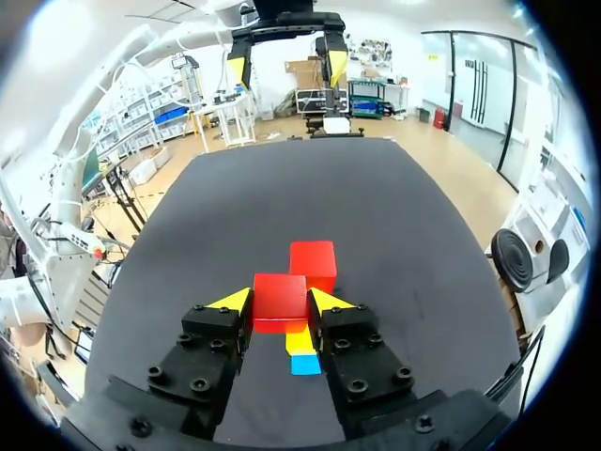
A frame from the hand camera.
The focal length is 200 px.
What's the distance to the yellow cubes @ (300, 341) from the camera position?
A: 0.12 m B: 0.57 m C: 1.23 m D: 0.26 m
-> A
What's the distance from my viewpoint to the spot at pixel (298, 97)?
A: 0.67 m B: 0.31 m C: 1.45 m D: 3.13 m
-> D
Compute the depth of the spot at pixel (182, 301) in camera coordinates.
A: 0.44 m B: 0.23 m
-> B
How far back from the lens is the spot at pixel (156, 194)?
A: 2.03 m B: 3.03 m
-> A
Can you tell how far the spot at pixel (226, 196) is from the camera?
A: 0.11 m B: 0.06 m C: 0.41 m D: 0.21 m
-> C
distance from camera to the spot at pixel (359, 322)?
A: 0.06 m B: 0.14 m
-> A
